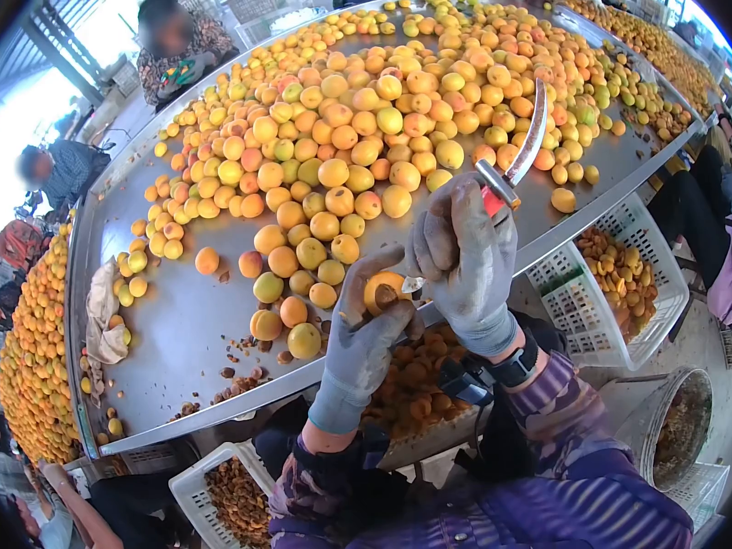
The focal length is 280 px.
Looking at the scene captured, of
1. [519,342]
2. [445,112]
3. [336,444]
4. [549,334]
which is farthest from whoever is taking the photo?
[445,112]

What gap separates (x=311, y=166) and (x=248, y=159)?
0.129 meters

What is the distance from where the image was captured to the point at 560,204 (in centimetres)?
35.4

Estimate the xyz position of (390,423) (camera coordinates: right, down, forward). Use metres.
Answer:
(0.056, 0.345, 0.584)

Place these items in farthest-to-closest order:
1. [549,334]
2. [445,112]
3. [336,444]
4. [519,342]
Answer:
[445,112] > [549,334] > [336,444] > [519,342]

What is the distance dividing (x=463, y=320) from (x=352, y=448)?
191mm

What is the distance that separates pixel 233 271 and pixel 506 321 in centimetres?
43.7

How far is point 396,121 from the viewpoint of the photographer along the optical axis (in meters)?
0.404

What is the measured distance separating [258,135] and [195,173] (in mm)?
191

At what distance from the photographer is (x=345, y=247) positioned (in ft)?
1.259

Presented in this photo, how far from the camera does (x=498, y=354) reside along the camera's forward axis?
210 mm

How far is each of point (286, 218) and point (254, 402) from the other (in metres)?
0.280

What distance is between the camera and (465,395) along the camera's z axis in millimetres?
241

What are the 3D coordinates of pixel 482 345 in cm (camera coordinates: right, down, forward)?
(9.5, 5.7, 21.0)

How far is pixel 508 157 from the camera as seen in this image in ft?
1.244

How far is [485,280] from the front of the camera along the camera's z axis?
0.167 m

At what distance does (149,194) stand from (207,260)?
0.384m

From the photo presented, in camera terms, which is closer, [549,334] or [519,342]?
[519,342]

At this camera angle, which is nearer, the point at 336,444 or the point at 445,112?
the point at 336,444

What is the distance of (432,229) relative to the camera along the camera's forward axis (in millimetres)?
188

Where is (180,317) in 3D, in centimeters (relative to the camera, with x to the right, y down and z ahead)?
(-36.0, 8.2, 45.4)

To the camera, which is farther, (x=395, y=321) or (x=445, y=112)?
(x=445, y=112)

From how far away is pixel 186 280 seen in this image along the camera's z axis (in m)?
0.480
